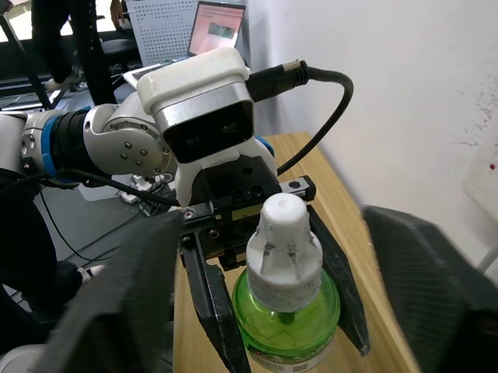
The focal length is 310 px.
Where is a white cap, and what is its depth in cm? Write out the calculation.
Location: (284, 250)
Opposite edges: (247, 252), (321, 252)
Apparent size = 321 - 247 = 74 px
True size ≈ 2.6 cm
Distance from the camera = focal length * true size / apparent size = 310 * 2.6 / 74 = 10.9 cm
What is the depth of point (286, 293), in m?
0.10
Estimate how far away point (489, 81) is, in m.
0.28
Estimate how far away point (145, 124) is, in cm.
23.6
